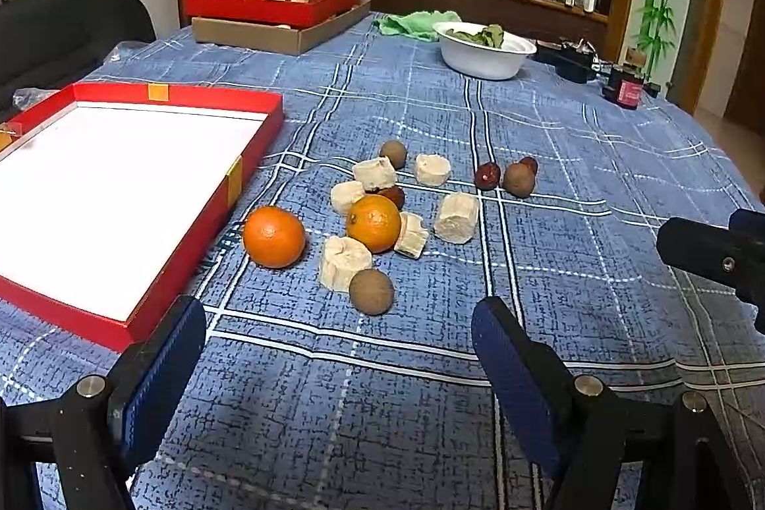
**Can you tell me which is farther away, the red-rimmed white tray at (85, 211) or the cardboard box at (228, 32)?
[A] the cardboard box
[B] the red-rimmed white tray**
A

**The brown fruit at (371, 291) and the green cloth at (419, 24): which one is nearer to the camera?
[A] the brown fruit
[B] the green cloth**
A

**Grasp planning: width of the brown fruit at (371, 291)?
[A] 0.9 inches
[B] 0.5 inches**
A

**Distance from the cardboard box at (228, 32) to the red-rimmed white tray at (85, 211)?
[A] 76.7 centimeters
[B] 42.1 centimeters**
B

